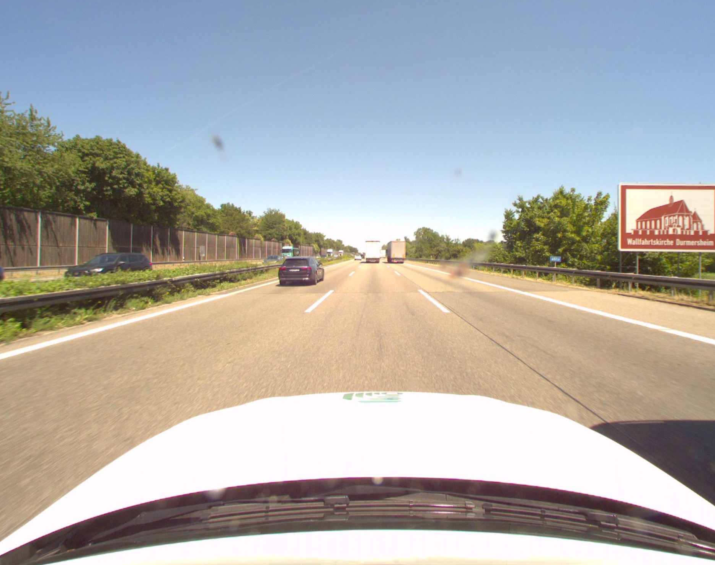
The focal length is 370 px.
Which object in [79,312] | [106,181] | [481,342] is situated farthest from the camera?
[106,181]

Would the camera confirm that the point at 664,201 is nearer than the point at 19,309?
No

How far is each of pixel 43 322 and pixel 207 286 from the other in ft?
29.7

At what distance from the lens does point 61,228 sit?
3432cm

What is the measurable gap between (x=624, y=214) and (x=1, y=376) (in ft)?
62.1

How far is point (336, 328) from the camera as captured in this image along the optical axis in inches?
307

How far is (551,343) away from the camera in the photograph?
6.37 meters

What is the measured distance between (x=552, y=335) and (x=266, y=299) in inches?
362

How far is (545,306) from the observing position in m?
10.5

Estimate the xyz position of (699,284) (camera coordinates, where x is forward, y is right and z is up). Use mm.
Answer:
(10464, 9857, -55)

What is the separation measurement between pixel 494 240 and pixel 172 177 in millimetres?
42359

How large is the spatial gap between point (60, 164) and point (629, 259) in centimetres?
4475

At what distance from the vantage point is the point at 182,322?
8933mm

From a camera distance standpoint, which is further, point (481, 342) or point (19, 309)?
point (19, 309)

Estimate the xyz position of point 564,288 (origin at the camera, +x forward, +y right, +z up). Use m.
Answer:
(15.21, 8.60, -0.22)

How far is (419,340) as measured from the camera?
6.58 metres

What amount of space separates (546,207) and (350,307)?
30.1m

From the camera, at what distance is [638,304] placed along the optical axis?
10.5 metres

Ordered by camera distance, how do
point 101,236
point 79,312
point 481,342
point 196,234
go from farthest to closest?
point 196,234 > point 101,236 > point 79,312 > point 481,342

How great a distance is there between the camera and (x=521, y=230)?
1395 inches

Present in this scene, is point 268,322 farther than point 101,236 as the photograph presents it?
No

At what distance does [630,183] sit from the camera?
48.5 ft

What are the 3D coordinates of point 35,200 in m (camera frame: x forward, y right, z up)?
(32.63, -28.00, 7.07)
